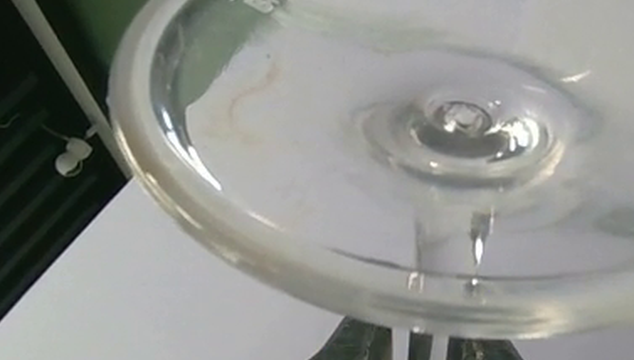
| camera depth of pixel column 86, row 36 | 7.2 feet. |
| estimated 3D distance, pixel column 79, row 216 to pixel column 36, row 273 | 0.8 feet. |
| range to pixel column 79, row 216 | 8.6 feet. |
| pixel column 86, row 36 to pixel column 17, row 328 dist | 4.8 feet. |
